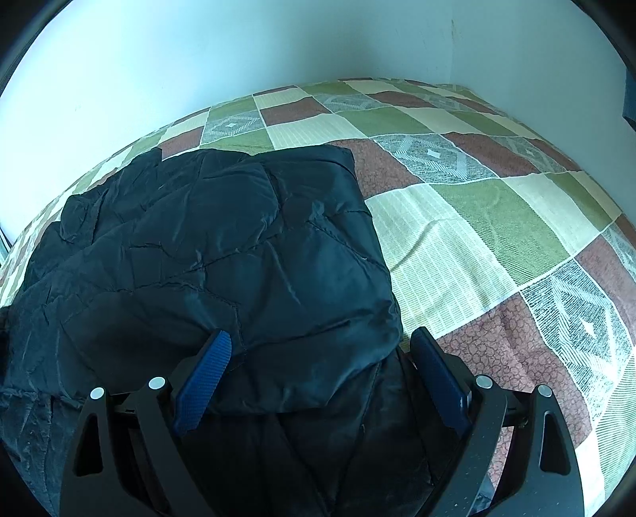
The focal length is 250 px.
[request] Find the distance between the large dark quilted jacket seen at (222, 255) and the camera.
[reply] I'd estimate 11.8 cm.
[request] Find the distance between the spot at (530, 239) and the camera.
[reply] I'd estimate 13.3 cm.
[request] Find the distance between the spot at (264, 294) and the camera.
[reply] I'd estimate 10.4 cm.
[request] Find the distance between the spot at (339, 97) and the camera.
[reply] I'd estimate 35.6 cm.
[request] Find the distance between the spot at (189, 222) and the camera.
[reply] I'd estimate 13.0 cm.
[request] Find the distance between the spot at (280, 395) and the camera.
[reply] I'd estimate 8.4 cm.
